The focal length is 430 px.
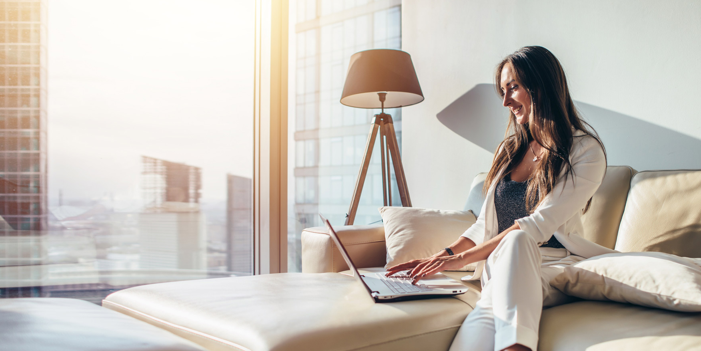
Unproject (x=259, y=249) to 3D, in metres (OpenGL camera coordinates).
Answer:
(-0.55, -0.45, -2.65)

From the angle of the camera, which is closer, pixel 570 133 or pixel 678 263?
pixel 678 263

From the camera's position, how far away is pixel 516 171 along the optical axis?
1.61 meters

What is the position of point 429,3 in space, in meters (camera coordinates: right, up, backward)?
(0.53, 1.15, -2.88)

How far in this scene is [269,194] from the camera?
2.61 metres

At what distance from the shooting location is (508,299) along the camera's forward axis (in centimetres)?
97

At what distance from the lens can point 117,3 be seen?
7.37 ft

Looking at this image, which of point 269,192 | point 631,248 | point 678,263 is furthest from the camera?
point 269,192

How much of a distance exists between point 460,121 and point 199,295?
1957mm

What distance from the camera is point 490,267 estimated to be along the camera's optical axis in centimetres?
119

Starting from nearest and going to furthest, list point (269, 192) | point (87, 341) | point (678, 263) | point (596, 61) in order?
point (87, 341) < point (678, 263) < point (596, 61) < point (269, 192)

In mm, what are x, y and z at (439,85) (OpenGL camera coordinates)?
(583, 587, -2819)

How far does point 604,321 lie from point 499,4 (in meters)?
2.00

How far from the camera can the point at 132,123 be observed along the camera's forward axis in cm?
228

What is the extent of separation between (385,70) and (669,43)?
4.31 feet

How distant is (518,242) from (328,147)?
195cm

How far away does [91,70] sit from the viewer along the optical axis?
7.13ft

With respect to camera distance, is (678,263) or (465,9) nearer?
(678,263)

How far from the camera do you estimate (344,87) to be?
2531mm

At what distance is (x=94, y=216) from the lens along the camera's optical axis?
2.17 meters

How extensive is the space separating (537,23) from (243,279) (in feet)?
6.35

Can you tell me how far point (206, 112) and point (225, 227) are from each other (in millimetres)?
670
